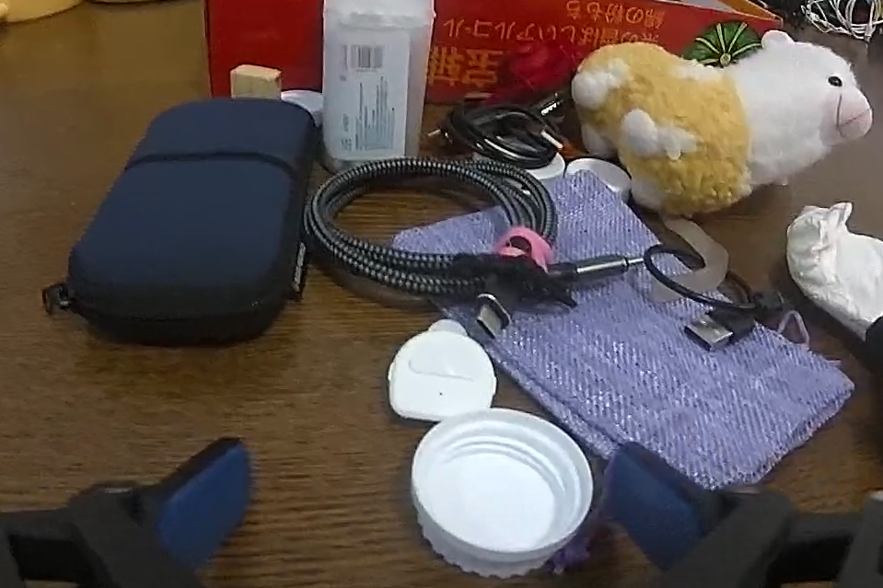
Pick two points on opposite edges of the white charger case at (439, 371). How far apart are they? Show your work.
Physical span ≈ 2.9 cm
Endpoints: (388, 385), (489, 358)
Span in the image = √((489 - 388)² + (385 - 358)²) = 105 px
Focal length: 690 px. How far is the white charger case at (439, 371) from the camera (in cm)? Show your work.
Depth = focal length · physical span / span in the image = 690 · 2.9 / 105 = 19.1 cm
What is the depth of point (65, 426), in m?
0.17
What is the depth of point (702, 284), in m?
0.24
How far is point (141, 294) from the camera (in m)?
0.18
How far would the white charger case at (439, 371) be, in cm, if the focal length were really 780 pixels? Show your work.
Depth = focal length · physical span / span in the image = 780 · 2.9 / 105 = 21.5 cm
